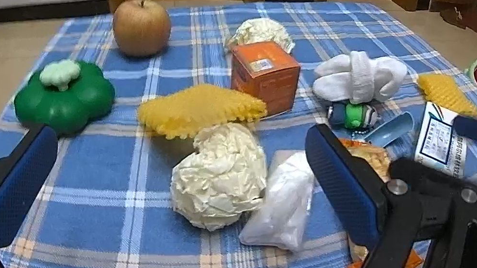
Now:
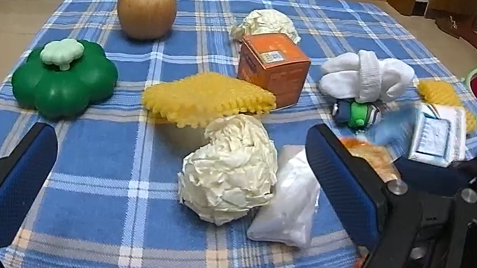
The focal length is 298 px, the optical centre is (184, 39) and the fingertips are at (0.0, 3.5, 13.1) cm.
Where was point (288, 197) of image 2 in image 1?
[277, 201]
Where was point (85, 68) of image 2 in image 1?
[83, 87]
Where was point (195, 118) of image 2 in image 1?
[184, 129]
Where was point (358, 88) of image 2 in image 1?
[351, 90]
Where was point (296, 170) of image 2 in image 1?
[285, 174]
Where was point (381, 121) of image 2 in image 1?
[378, 120]
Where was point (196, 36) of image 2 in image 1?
[191, 50]
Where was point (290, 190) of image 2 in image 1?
[279, 195]
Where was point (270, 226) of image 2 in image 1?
[260, 231]
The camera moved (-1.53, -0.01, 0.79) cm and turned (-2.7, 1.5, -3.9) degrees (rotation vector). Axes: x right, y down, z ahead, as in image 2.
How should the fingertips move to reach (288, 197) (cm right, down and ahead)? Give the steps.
Match in image 1: (277, 201)
Lens distortion: too large to triangulate
Estimated depth ≈ 14.0 cm
Right of the camera ≈ 5.7 cm
Down from the camera ≈ 8.7 cm
From the fingertips = (right, down, depth) - fingertips = (5.7, 8.7, 14.0) - (0.0, 3.5, 13.1) = (5.7, 5.2, 0.9) cm
Would the fingertips close on that exact spot? no
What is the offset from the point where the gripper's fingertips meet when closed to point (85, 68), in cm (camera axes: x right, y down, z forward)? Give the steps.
Match in image 1: (83, 87)
Lens distortion: too large to triangulate
Estimated depth ≈ 24.0 cm
Right of the camera ≈ -8.3 cm
Down from the camera ≈ 2.4 cm
From the fingertips = (right, down, depth) - fingertips = (-8.3, 2.4, 24.0) - (0.0, 3.5, 13.1) = (-8.3, -1.1, 10.9) cm
Would the fingertips close on that exact spot? no
